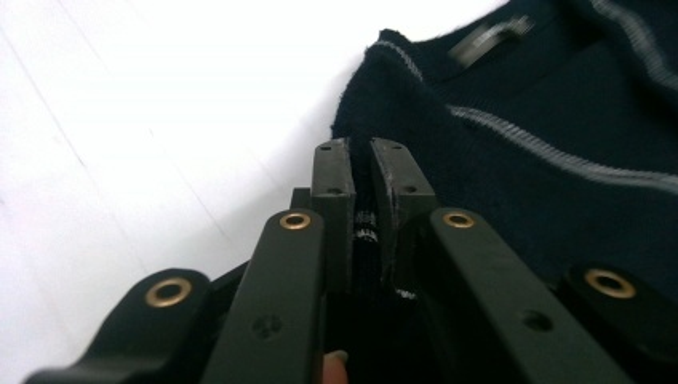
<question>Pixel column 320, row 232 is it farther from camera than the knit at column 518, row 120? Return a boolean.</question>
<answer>False</answer>
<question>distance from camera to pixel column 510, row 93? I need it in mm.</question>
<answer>That's 184 mm.</answer>
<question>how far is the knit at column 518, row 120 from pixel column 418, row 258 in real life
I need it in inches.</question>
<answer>About 5.0 in, straight-line.</answer>
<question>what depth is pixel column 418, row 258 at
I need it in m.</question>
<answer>The depth is 0.084 m.</answer>
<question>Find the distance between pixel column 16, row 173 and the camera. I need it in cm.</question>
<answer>13.7 cm from the camera.</answer>
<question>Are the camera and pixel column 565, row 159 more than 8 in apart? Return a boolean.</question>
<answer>False</answer>
